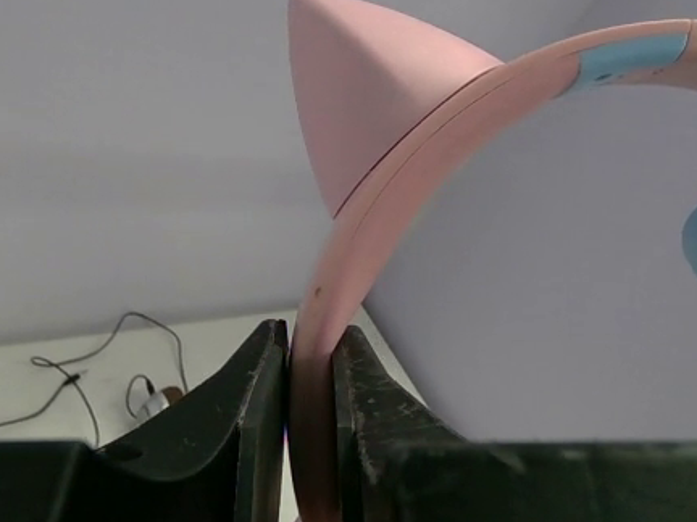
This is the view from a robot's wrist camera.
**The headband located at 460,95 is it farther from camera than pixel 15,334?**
no

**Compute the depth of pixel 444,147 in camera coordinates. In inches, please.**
Approximately 4.8 in.

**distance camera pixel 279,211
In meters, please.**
Estimated at 0.829 m.

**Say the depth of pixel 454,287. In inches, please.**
Its depth is about 39.7 in.

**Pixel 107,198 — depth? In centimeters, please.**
That's 65.3 cm.

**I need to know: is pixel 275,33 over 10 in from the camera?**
yes

